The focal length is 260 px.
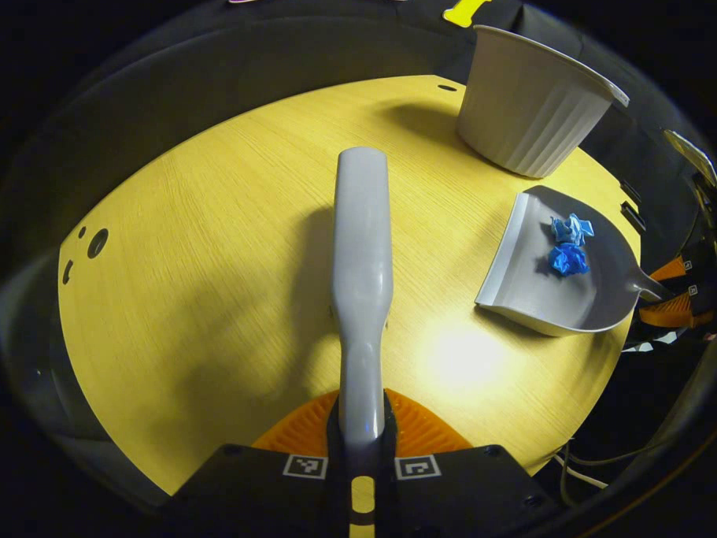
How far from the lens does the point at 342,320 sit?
121 mm

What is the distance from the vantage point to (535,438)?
0.152 meters

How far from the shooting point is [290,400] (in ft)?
0.570

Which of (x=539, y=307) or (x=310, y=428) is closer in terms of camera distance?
(x=310, y=428)

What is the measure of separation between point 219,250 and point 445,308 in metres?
0.230

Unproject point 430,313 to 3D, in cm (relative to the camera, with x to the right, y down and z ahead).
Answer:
(6.4, 4.5, 21.4)

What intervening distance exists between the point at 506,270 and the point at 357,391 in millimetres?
216

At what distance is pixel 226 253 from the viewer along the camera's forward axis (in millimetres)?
230

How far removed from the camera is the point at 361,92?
0.402m

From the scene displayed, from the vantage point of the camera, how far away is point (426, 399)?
0.589 feet

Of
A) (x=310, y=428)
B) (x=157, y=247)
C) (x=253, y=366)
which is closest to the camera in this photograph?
(x=310, y=428)

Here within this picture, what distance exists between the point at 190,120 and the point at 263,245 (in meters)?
0.317

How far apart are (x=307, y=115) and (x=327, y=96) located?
10.5 cm

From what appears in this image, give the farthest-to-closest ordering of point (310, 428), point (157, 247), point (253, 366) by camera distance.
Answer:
point (157, 247), point (253, 366), point (310, 428)

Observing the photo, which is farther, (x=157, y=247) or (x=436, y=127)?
(x=436, y=127)

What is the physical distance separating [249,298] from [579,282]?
37.4cm

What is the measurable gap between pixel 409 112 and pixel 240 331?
0.464 metres

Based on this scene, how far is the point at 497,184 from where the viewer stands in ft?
0.965

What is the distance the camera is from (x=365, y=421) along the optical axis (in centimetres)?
9.0

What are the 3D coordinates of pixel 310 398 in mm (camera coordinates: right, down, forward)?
(-39, 117, 176)

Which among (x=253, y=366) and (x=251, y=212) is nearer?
(x=253, y=366)

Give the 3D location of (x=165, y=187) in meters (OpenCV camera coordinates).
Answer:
(-0.287, -0.143, 0.275)

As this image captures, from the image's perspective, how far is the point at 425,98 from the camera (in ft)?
1.319
